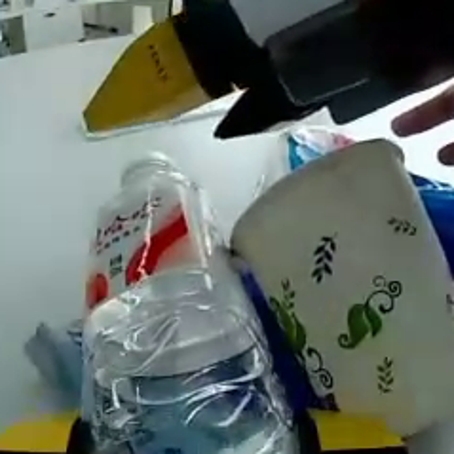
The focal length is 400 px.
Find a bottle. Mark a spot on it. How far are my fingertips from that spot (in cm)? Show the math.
Where the fingertips would meet: at (171, 401), depth ≈ 12.4 cm
Bottle: at (194, 449), depth ≈ 9.7 cm
Forward = object depth - fingertip depth = 9.7 - 12.4 = -2.7 cm
Right of the fingertips ≈ 0.7 cm
Down from the fingertips ≈ 0.3 cm
Total distance = sqrt(forward^2 + right^2 + down^2) = sqrt((-2.7)^2 + 0.7^2 + 0.3^2) = 2.8 cm
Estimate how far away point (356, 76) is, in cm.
11.3
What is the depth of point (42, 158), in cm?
32.0
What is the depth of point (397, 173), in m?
0.104
